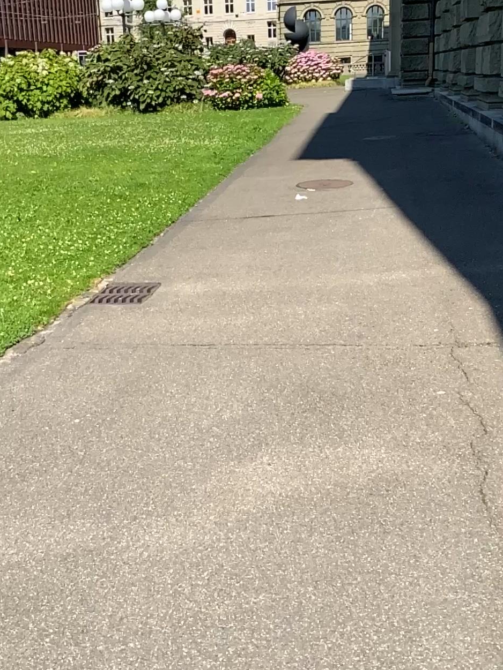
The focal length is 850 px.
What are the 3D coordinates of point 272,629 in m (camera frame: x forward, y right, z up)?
(2.34, 0.05, -0.77)

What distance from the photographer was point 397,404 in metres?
3.73

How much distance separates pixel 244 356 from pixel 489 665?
2.37 m

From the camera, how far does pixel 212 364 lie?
4291mm

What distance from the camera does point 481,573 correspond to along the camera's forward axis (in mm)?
2539

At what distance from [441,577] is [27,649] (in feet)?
3.80

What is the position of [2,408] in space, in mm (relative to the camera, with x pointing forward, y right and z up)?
(3900, -1131, -337)

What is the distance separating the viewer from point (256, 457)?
3334 millimetres

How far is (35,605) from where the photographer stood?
2491 mm

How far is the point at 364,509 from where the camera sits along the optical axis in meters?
2.92

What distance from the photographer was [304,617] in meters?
2.39

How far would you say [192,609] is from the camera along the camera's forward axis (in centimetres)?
244

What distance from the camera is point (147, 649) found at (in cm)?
229

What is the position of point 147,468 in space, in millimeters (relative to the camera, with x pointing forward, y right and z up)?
(3280, -393, -505)
